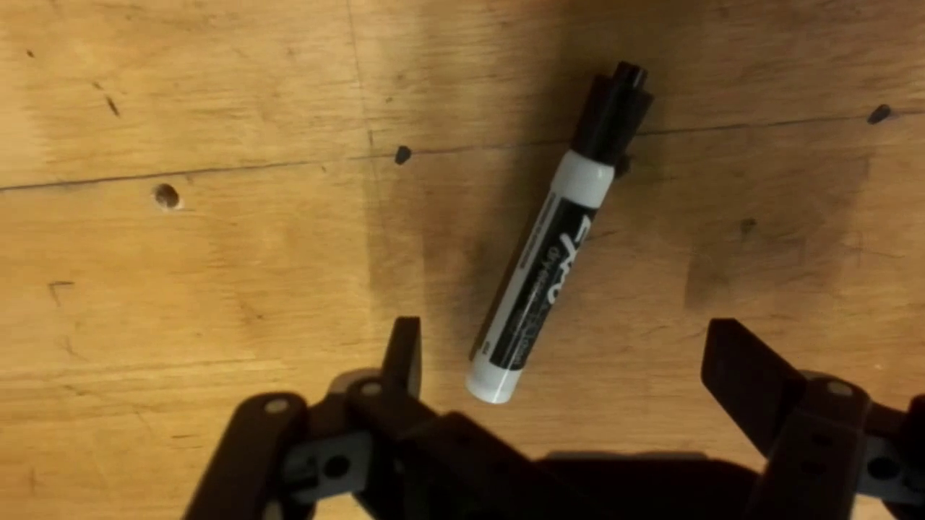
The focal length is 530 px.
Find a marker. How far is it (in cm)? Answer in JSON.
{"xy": [618, 102], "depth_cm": 15.3}
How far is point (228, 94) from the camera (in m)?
0.178
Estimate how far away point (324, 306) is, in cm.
20.5
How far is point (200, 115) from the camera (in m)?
0.181
